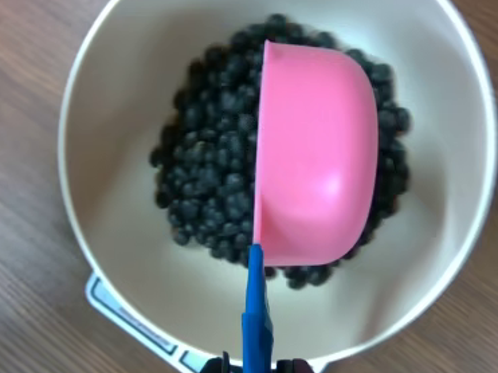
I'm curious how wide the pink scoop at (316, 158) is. 0.040 m
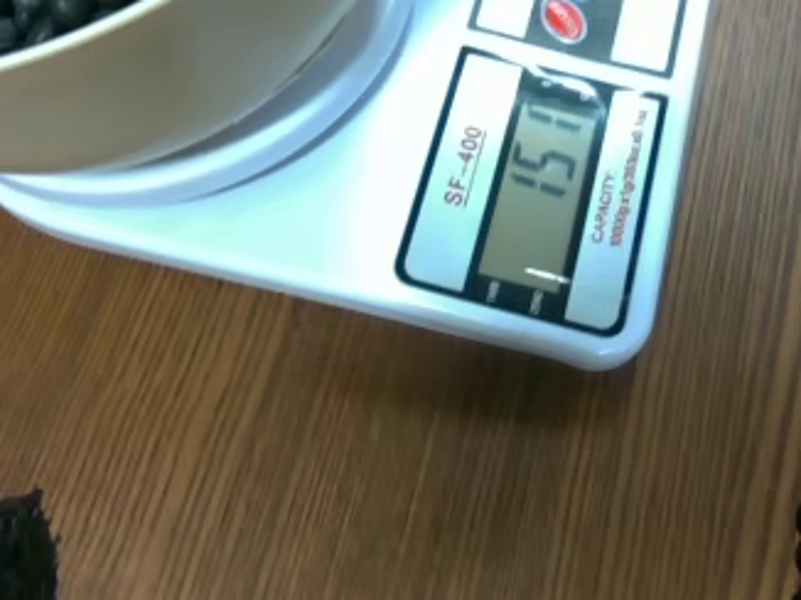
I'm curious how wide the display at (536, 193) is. 0.020 m
